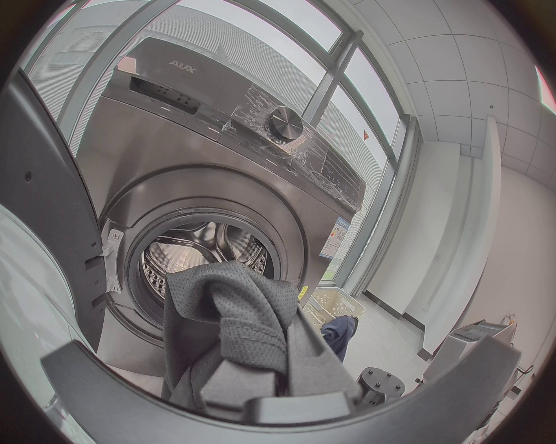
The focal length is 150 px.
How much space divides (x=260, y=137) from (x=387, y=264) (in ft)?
8.21

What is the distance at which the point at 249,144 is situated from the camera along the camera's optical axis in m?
0.21

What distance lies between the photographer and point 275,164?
0.25 metres

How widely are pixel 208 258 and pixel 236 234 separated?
0.473 feet

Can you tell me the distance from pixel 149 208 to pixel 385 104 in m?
2.48

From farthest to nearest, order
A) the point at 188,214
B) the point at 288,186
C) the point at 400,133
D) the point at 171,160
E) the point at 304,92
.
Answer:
the point at 400,133
the point at 304,92
the point at 288,186
the point at 188,214
the point at 171,160

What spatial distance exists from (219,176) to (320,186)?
196 mm

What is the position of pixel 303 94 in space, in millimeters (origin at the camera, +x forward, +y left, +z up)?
(996, -210, 1053)

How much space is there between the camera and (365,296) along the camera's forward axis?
2010mm

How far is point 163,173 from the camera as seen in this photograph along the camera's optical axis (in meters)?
0.18

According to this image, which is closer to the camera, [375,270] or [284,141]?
[284,141]

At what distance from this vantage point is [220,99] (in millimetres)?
170

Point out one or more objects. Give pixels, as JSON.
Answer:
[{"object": "cloth", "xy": [244, 324]}]

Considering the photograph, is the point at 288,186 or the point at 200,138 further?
the point at 288,186

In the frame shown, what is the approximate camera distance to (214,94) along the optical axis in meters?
0.16

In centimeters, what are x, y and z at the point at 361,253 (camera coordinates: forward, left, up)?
(184.7, -113.1, -43.0)

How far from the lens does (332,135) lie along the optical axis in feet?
3.79

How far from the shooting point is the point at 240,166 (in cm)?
22.5
